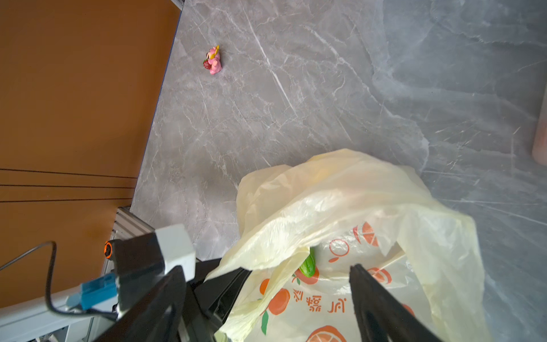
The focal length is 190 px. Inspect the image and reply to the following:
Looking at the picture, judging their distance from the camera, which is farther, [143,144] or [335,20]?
[143,144]

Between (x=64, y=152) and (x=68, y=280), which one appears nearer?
(x=64, y=152)

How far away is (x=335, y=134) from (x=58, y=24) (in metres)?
0.69

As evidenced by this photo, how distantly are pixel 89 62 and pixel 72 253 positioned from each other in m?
0.54

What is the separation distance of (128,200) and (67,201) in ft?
0.53

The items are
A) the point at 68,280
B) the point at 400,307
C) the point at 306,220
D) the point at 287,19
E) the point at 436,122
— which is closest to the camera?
the point at 400,307

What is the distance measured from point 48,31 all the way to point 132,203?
46.4 centimetres

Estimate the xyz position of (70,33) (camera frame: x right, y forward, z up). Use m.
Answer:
(-0.491, 0.476, 0.306)

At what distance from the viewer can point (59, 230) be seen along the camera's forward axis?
554 mm

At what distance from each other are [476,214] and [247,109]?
0.45 meters

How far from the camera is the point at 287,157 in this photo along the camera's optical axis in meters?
0.42

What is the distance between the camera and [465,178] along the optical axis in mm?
291

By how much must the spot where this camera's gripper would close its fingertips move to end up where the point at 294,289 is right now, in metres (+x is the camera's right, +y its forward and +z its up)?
(0.049, 0.246, -0.156)

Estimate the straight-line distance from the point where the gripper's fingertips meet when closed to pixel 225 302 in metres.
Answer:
0.12

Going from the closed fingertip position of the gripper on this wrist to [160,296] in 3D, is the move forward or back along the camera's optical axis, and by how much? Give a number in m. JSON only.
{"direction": "back", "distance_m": 0.020}

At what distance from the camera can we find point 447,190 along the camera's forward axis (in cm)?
29.8

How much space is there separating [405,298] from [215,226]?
394 millimetres

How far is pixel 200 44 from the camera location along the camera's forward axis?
58.3cm

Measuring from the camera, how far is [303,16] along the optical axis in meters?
0.44

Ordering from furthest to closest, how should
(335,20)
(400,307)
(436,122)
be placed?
(335,20) → (436,122) → (400,307)

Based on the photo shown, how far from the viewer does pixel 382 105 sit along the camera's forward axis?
0.35 metres

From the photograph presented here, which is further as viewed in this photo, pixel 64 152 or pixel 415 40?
pixel 64 152

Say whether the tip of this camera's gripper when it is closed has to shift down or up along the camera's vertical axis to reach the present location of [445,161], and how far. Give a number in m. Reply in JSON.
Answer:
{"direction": "up", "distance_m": 0.056}

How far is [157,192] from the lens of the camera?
0.59 metres

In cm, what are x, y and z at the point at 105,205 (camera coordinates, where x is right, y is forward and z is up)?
(-54.1, 64.3, -12.7)

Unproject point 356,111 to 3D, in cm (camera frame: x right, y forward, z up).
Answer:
(17.1, 36.9, 9.8)

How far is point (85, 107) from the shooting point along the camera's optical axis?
534 millimetres
